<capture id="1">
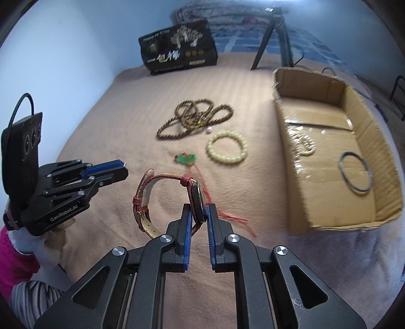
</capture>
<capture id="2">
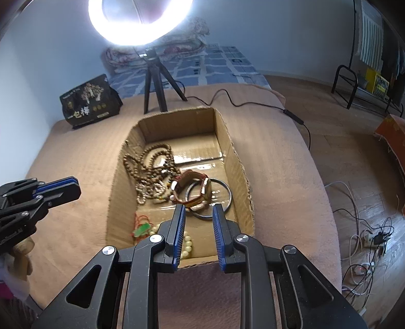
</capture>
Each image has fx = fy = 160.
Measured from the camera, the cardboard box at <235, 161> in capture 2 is 216 mm away.
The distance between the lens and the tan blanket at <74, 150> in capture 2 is 373 mm.
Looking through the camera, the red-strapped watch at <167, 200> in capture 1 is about 206 mm away.
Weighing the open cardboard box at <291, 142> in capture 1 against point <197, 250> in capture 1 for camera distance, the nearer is the open cardboard box at <291, 142> in capture 1.
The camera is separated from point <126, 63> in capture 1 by 571 mm.
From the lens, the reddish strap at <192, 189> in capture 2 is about 250 mm away.
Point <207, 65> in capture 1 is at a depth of 399 mm.
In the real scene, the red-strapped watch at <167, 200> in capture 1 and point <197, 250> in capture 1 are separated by 79 mm, point to point.
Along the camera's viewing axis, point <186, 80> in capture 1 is 372 mm out.
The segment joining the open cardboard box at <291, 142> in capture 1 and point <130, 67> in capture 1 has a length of 799 mm.
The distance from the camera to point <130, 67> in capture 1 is 600 mm.
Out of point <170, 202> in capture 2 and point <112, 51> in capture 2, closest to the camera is point <170, 202> in capture 2.
